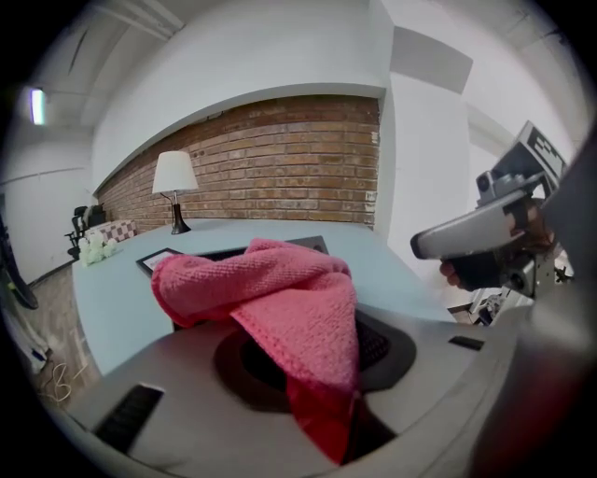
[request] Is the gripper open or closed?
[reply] It looks closed, on the cloth.
[request] Determine whether the surface at x=220, y=124 or the surface at x=423, y=285 is closer to the camera.
[reply] The surface at x=423, y=285
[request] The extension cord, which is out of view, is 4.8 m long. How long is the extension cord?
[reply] 4.8 m
[request] Estimate how far from the lens the cloth at x=280, y=299 is.
[reply] 7.5 centimetres
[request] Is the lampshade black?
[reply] No, it's white.
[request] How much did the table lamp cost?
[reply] Can't tell from the photo.
[request] Depth to the surface at x=307, y=186, please.
[reply] 68.6 centimetres
